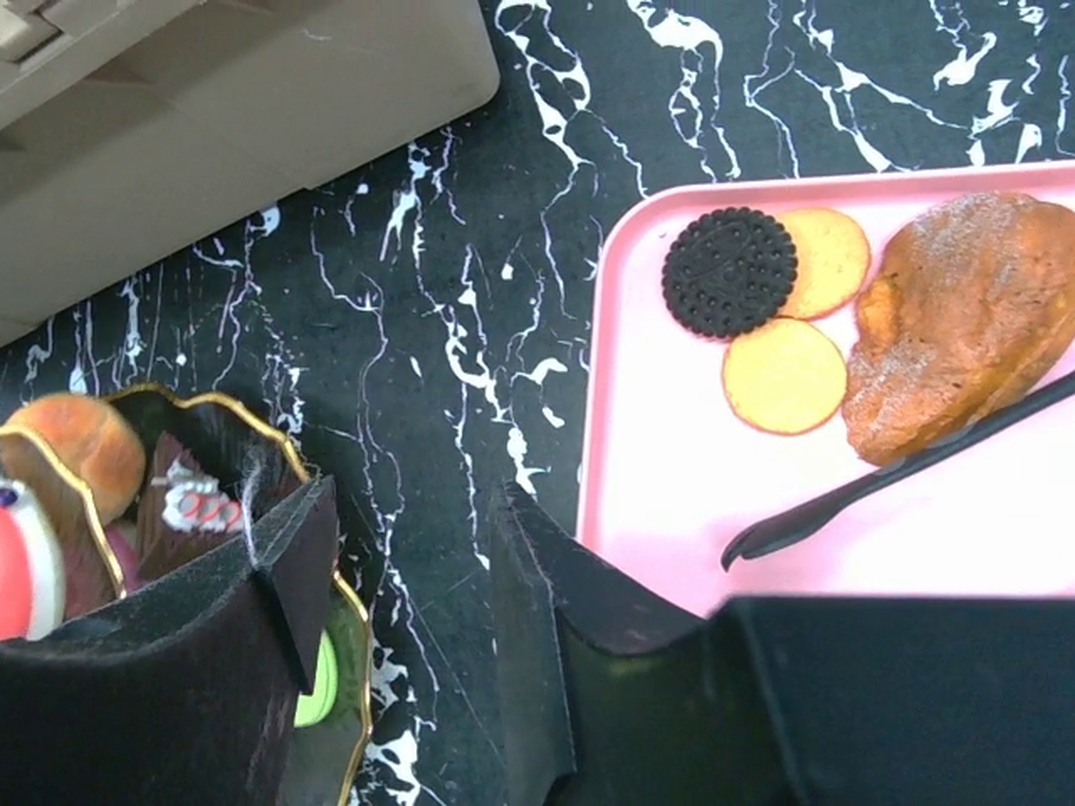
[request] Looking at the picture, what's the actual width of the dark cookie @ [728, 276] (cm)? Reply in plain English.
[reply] Looks like 4.9 centimeters.
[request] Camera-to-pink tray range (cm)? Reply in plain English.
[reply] 23.6 centimeters from the camera.
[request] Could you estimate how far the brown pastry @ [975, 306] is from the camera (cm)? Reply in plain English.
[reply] Depth: 22.8 centimeters.
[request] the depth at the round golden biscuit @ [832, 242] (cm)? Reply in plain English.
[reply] Roughly 26.0 centimeters from the viewpoint.
